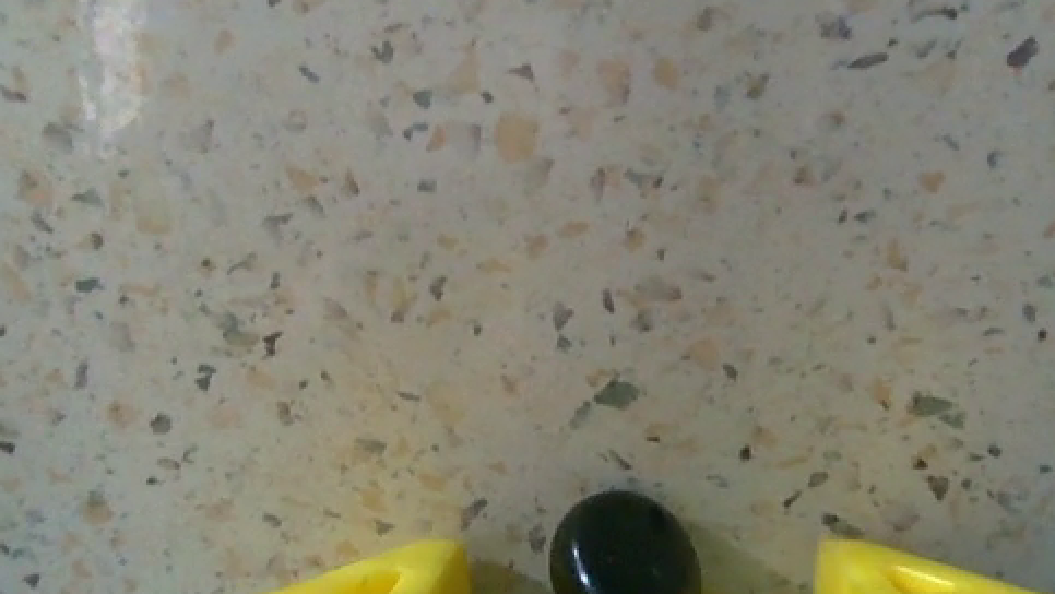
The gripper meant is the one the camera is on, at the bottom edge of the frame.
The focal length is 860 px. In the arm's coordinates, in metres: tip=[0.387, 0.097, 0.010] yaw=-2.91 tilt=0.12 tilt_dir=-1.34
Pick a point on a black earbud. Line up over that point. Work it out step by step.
Black earbud: pixel (623, 562)
Spot straight below the gripper: (636, 577)
Gap right in the image ≈ -0.001 m
Gap up in the image ≈ 0.008 m
Image right, in the arm's axes = (cos(yaw), sin(yaw)) = (cos(-2.91), sin(-2.91)) = (-0.973, -0.230)
Image up, in the arm's axes = (-sin(yaw), cos(yaw)) = (0.230, -0.973)
Move = gap right * image right + gap up * image up = -0.001 * (-0.973, -0.230) + 0.008 * (0.230, -0.973) = (0.003, -0.008) m
New position = tip + move = (0.387, 0.097) + (0.003, -0.008) = (0.390, 0.089) m
Distance to move = sqrt(0.003^2 + (-0.008)^2) = 0.009 m
Lined up before the move (within 0.02 m)? 0.009 < 0.02, so yes
